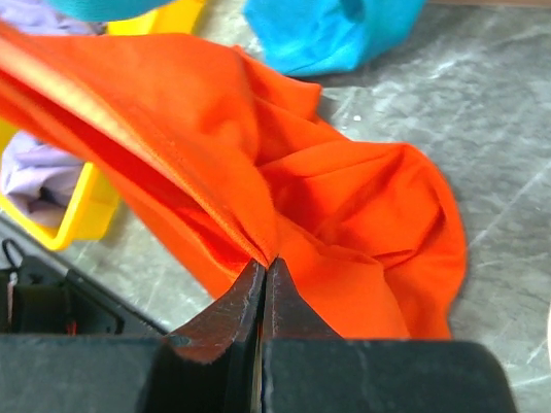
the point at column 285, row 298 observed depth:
10 centimeters
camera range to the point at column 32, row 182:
42 centimeters
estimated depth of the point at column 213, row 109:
29 centimeters
